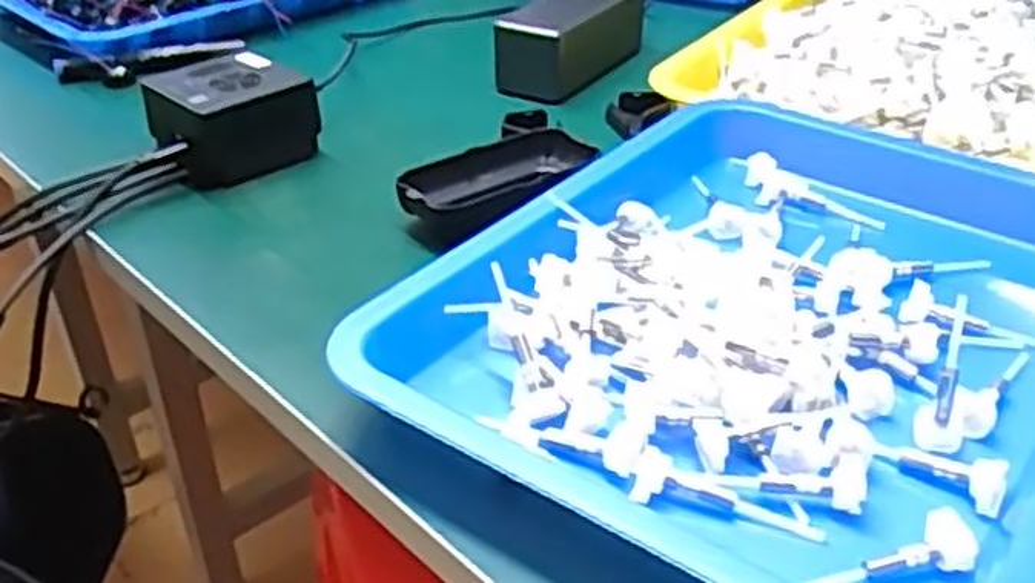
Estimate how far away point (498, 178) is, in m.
0.54
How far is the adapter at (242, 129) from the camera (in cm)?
60.1
